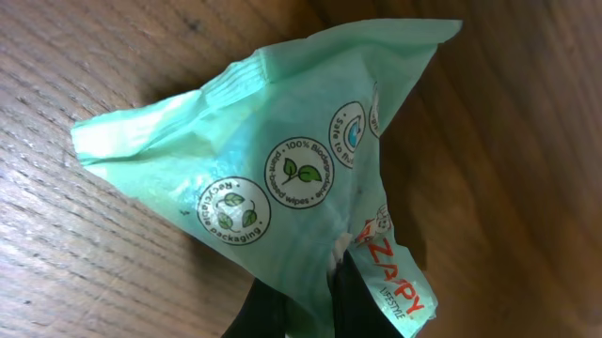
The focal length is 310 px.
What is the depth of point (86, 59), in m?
0.07
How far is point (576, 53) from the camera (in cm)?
13.1
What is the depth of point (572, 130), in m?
0.14
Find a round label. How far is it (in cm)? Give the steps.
Position in the image: (299, 168)
Edge pixels: (299, 137), (299, 207)
Apparent span = 207 − 137 = 70 px
Physical span ≈ 1.7 cm
Distance = focal length × physical span ÷ apparent span = 310 × 1.7 ÷ 70 = 7.5 cm
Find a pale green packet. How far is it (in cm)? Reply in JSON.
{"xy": [245, 156], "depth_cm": 7.2}
